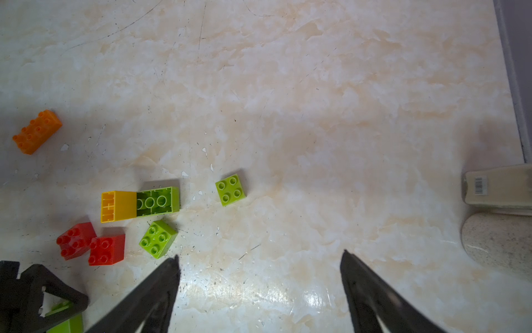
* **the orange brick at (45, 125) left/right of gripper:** left
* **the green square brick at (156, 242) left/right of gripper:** left
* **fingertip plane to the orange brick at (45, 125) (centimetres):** 21.3
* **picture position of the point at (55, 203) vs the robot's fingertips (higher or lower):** higher
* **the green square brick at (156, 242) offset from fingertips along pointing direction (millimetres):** 108
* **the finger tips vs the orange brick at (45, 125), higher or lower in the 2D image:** lower
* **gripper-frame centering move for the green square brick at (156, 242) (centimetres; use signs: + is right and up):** [-13.6, -10.8]
